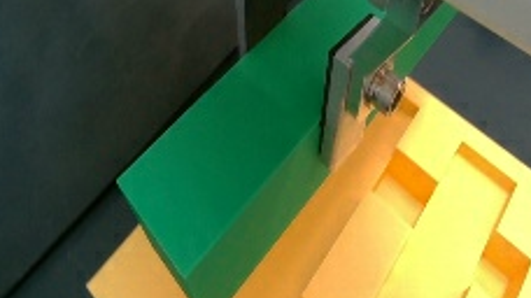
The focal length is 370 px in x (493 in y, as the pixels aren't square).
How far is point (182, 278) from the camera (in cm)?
10.5
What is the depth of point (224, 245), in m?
0.115
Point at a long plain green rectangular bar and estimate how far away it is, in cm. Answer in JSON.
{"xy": [227, 180], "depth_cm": 11.6}
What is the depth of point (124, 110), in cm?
29.6
